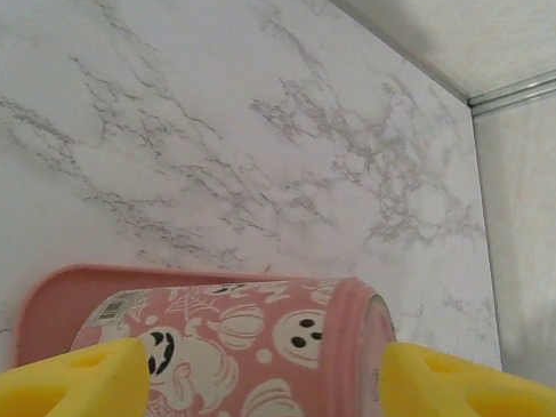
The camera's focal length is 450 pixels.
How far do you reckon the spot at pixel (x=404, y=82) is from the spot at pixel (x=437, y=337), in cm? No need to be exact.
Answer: ~34 cm
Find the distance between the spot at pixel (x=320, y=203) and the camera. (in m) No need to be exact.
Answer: ~0.44 m
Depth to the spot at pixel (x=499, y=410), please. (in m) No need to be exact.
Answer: ~0.07 m
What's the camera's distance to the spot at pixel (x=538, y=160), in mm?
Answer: ~810 mm
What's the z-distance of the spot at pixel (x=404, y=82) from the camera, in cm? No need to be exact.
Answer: ~63 cm
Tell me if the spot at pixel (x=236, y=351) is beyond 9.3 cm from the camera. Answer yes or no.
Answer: Yes
